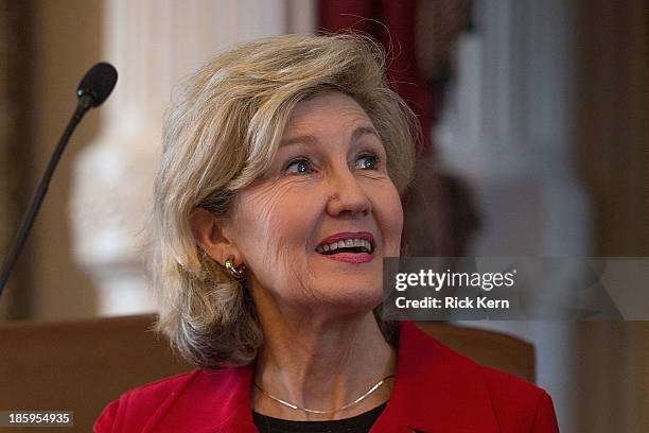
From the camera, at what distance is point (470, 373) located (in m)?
3.02

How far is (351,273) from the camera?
109 inches

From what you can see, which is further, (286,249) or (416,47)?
(416,47)

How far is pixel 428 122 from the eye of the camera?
12.5 ft

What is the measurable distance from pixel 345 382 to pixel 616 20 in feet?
3.65

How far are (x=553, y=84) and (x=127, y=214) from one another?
3.78 ft

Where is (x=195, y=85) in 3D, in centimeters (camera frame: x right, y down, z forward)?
(-21, -21, 306)

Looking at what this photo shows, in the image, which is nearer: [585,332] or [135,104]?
[585,332]

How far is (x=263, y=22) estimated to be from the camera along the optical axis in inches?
162

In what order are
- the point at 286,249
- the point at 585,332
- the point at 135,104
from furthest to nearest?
the point at 135,104 → the point at 585,332 → the point at 286,249

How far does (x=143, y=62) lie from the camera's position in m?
4.37

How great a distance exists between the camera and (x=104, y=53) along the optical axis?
4.47 m

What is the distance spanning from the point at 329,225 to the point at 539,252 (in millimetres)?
889

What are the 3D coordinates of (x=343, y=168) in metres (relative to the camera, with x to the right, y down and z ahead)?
(0.03, -0.07, 2.85)

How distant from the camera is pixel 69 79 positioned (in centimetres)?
452

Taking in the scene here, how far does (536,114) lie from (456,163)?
188 millimetres

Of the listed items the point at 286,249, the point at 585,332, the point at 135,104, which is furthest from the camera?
the point at 135,104

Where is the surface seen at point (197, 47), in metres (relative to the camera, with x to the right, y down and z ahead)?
(-0.29, -0.38, 4.27)

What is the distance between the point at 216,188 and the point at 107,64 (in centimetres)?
109

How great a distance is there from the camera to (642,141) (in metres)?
3.63

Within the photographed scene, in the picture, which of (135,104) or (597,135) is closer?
(597,135)

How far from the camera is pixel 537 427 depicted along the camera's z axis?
2.92 meters

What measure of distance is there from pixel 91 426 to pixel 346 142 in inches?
44.2
